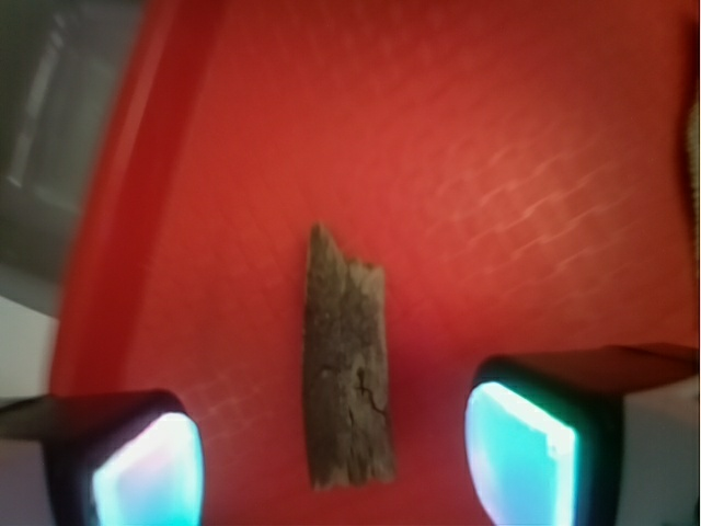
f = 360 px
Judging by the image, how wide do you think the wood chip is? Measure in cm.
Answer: 2.3cm
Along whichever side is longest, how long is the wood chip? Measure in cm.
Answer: 6.2cm
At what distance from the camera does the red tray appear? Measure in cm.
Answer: 10.2cm
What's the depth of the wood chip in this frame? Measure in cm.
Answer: 9.3cm
